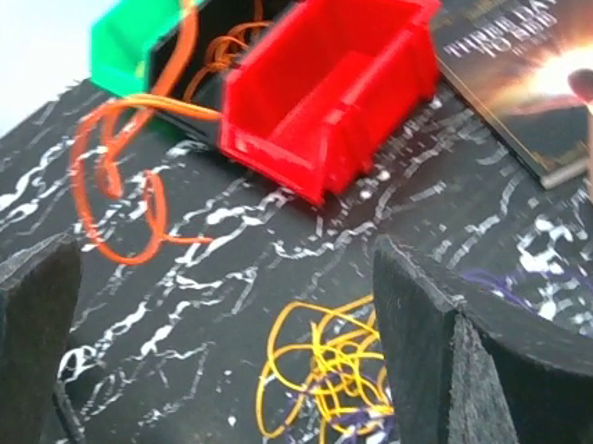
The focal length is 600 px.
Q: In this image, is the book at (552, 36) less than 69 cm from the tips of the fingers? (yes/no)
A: Yes
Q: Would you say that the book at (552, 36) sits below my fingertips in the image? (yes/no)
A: No
